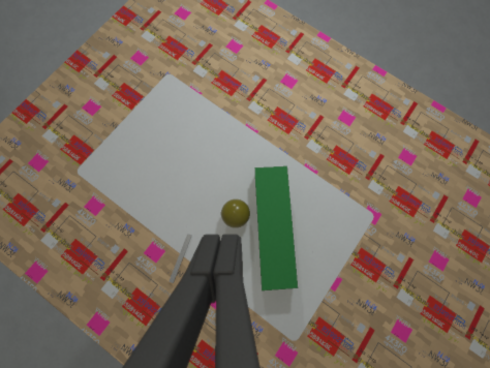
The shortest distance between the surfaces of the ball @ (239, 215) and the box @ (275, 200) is 1.4 cm.
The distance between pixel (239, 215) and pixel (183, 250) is 14.0 cm.
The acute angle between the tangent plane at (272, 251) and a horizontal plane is 0 degrees.
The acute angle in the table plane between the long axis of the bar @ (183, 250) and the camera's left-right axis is 71 degrees.
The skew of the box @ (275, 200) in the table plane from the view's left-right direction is 87 degrees.
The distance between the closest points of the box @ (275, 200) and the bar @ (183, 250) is 13.5 cm.
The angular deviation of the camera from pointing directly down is 15 degrees.
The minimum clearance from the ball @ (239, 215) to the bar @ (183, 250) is 7.4 cm.
